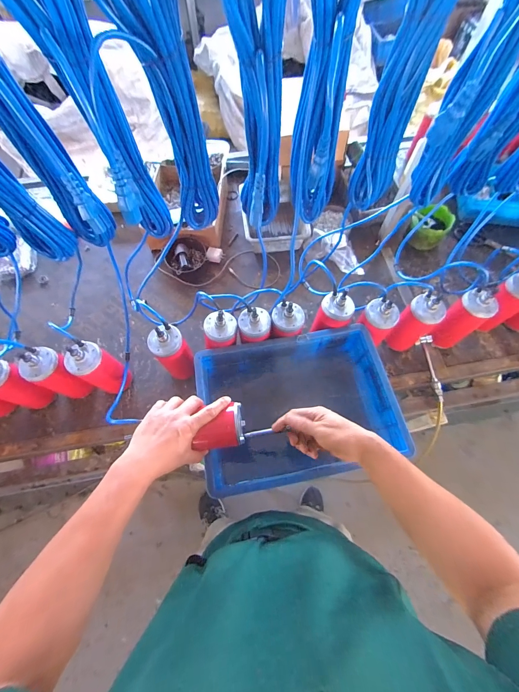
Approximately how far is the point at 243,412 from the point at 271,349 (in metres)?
0.18

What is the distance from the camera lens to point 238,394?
70.1cm

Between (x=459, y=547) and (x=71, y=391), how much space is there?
2.613ft

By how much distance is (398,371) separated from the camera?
757mm

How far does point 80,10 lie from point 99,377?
22.13 inches

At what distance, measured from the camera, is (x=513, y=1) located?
0.31 meters

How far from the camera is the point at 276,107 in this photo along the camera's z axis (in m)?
0.37

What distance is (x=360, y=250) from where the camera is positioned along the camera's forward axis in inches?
37.62

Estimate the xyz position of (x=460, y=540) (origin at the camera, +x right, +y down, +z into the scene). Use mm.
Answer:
(257, 248, 359)

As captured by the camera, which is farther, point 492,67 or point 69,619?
point 492,67

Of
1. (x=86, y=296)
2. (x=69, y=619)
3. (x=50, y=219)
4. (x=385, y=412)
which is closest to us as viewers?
(x=69, y=619)

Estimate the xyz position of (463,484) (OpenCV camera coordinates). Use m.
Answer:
(0.998, 0.678, 1.380)

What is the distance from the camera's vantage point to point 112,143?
0.33 metres

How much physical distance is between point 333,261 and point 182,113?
60.9cm

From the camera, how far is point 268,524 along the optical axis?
0.48 meters

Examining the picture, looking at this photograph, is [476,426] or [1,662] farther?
[476,426]

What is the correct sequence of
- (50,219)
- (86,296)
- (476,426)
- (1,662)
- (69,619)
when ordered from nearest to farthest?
1. (1,662)
2. (69,619)
3. (50,219)
4. (86,296)
5. (476,426)

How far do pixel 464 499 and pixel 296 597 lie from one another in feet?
5.05

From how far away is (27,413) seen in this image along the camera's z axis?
0.70 metres

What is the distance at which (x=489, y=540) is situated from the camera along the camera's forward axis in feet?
1.13

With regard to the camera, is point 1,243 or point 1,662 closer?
point 1,662

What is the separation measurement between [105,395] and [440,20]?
34.71 inches

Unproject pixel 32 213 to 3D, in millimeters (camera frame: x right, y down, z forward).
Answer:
(-342, -199, 423)
